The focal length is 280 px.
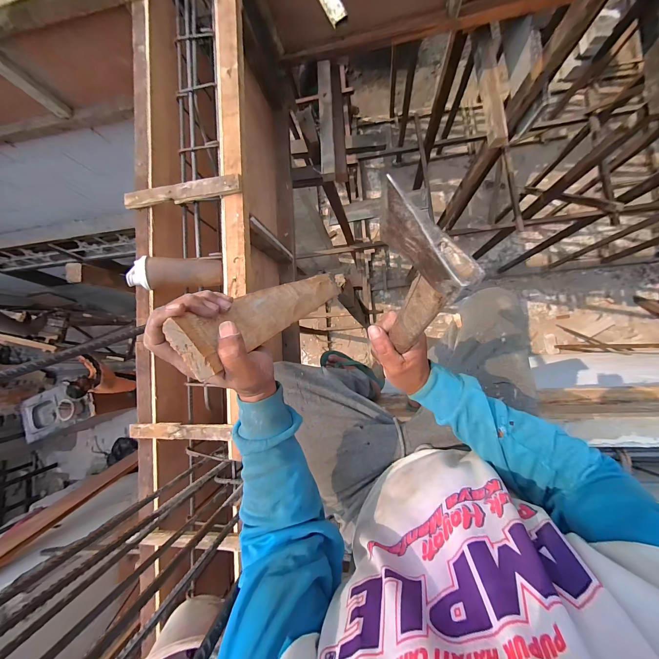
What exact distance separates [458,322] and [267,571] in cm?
56.3

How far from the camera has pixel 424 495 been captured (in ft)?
1.160

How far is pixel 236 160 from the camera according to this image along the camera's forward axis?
2.304 ft

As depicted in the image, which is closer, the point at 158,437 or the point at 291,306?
the point at 291,306

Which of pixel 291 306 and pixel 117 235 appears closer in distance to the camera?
pixel 291 306

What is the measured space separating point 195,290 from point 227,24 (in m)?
0.703

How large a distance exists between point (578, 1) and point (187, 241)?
1134 millimetres

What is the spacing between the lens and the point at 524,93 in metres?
0.884

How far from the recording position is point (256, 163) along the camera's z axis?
1000 mm

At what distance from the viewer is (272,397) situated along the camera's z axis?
0.330m

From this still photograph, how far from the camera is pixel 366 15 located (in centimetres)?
91.0

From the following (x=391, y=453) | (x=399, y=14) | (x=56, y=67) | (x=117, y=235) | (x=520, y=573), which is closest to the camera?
(x=520, y=573)

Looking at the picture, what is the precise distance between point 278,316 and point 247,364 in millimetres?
122

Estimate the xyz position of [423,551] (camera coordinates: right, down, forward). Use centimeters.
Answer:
(9.7, 22.8, 28.6)

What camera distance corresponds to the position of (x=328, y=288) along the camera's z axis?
2.057 ft

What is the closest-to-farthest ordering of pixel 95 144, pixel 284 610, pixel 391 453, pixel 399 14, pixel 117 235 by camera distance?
pixel 284 610
pixel 391 453
pixel 399 14
pixel 95 144
pixel 117 235

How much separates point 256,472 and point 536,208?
230.4cm

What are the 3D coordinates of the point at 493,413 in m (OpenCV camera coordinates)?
(0.207, 0.106, 0.351)

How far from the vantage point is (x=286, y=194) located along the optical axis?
1.079 m

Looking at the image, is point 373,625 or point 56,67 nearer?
point 373,625

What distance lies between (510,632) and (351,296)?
38.39 inches

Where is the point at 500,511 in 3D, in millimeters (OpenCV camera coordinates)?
(166, 176, 269)

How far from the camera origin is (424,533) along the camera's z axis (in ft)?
1.013
